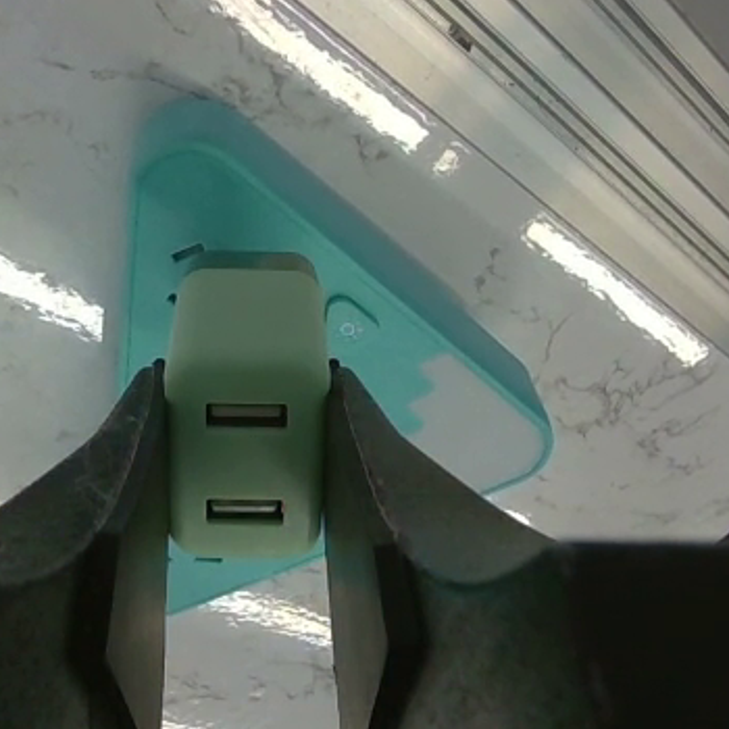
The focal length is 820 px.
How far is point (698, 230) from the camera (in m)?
0.287
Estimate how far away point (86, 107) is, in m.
0.196
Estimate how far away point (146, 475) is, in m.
0.094
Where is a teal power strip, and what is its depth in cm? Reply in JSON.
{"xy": [215, 182], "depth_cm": 18.6}
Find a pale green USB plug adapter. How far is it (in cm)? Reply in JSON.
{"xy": [248, 363], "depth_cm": 12.7}
